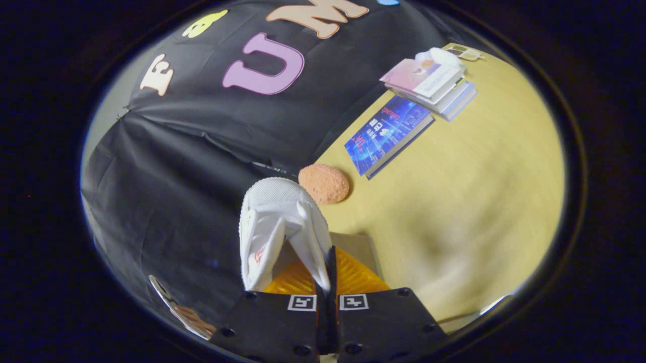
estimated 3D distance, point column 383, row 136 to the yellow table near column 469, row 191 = 27.4 cm.
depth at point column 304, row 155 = 82.2 cm.
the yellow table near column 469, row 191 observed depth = 22.5 cm.
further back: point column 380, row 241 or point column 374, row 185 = Point column 374, row 185.
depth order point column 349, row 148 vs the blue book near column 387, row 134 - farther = Point column 349, row 148.
